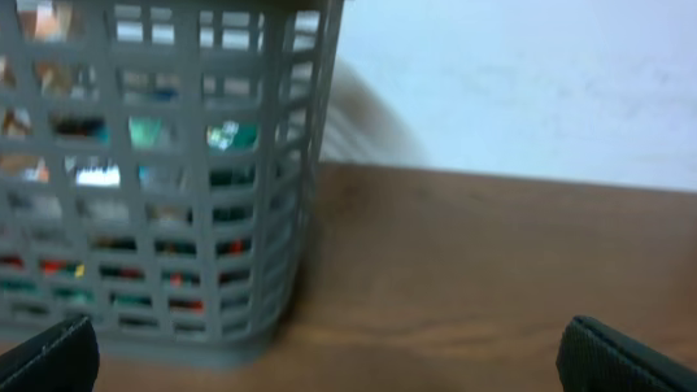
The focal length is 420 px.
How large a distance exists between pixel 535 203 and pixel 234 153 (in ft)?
1.557

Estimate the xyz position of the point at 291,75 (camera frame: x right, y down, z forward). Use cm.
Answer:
(-2.8, -5.9, 20.8)

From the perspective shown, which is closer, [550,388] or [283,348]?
[550,388]

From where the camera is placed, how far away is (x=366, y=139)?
61.2cm

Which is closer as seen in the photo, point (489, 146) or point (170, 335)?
point (170, 335)

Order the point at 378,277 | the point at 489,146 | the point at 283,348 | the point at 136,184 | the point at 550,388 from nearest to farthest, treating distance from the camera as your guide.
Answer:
the point at 550,388 → the point at 136,184 → the point at 283,348 → the point at 378,277 → the point at 489,146

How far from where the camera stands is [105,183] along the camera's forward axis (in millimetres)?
213

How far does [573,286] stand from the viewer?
1.371 feet

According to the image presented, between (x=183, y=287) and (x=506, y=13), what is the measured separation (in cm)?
48.9

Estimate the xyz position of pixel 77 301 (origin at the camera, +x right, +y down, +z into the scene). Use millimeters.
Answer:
(-176, 68, 263)

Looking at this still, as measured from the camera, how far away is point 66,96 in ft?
0.613

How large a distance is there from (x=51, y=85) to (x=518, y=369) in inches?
13.80

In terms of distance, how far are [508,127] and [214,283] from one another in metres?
0.481

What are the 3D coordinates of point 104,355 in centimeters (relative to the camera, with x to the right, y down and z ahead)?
(-17.8, 11.6, 29.7)

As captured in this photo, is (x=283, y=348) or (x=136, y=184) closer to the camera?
(x=136, y=184)

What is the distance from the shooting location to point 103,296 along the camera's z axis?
0.849 ft

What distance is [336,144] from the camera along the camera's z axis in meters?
0.619

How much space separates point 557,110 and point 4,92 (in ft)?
1.959

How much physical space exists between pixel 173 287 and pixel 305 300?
0.139 metres

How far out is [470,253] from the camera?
0.453 m

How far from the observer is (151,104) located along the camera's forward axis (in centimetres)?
18.8

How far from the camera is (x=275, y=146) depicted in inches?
8.63

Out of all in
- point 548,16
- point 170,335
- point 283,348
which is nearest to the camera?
point 170,335
